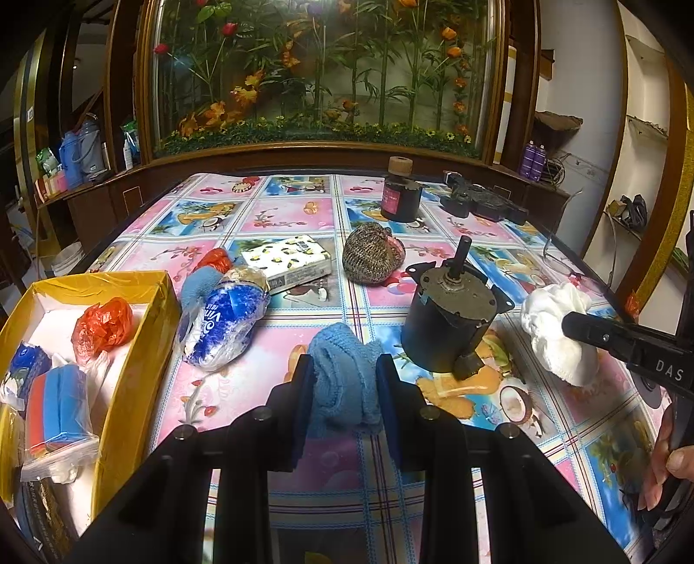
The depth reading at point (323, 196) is 44.0 centimetres.
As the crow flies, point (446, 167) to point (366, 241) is 121.9 centimetres.
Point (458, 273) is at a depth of 16.5 centimetres.
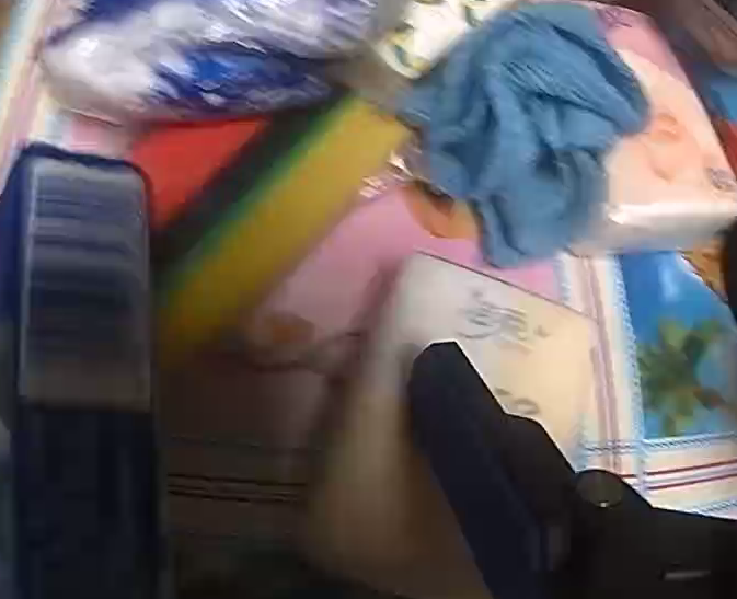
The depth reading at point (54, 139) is 14.5 centimetres.
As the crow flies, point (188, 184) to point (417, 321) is 5.5 centimetres.
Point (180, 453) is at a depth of 13.0 centimetres.
